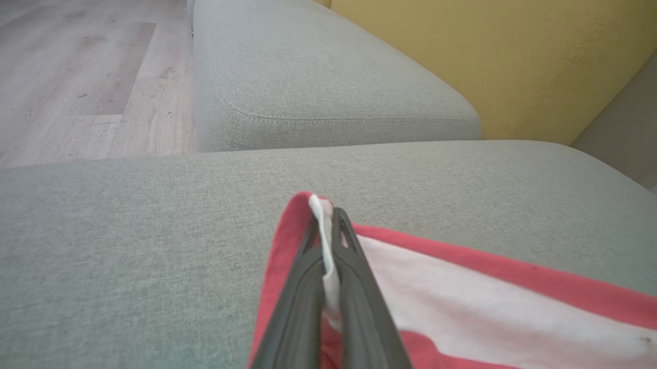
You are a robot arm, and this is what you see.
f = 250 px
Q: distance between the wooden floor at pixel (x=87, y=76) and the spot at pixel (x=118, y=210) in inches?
49.9 in
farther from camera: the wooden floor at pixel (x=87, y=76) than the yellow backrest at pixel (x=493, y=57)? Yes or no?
yes
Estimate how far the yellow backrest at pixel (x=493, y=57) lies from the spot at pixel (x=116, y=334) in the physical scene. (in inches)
29.5 in
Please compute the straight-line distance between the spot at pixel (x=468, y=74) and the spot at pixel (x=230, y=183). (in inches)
26.3 in
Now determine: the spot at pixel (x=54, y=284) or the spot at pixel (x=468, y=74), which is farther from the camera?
the spot at pixel (x=468, y=74)
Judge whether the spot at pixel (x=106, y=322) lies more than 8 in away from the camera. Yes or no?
no
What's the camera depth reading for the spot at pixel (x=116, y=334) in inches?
3.8 in
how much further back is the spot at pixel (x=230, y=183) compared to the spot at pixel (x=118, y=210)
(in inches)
1.4 in
